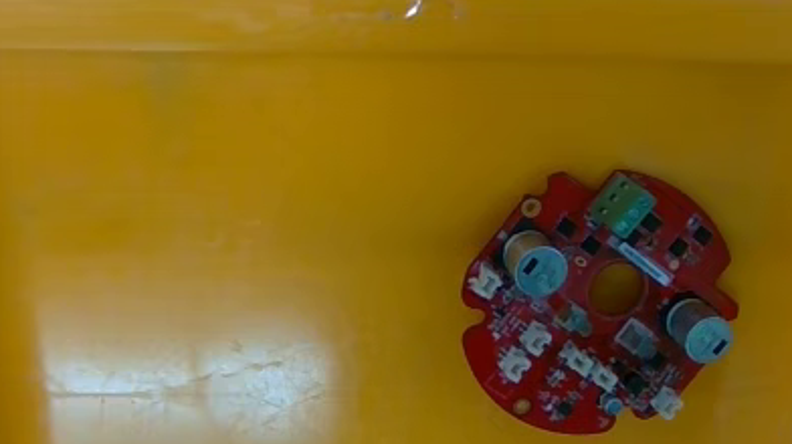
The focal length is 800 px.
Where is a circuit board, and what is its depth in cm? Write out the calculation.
Location: (548, 336)
Endpoints: (511, 412), (690, 198)
Size in pixels = √((690 − 511)² + (412 − 198)²) = 279 px
Actual size ≈ 9.1 cm
Depth = focal length × actual size / size in pixels = 800 × 9.1 / 279 = 26.1 cm
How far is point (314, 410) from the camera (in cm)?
27.8
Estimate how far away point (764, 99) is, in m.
0.243
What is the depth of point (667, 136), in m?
0.245
